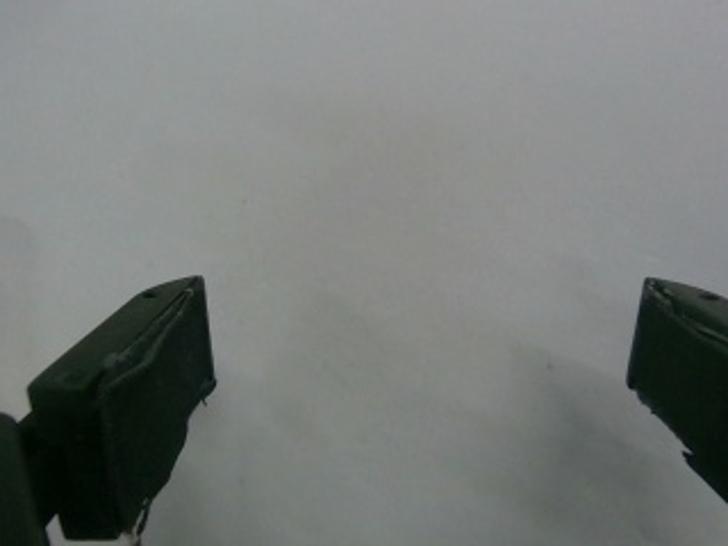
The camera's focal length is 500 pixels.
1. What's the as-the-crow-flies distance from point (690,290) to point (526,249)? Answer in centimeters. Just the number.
5
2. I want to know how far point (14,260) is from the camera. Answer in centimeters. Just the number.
13
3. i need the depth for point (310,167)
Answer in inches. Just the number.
6
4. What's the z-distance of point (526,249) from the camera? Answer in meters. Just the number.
0.13
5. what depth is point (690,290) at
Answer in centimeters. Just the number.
8
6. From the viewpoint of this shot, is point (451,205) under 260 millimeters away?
yes
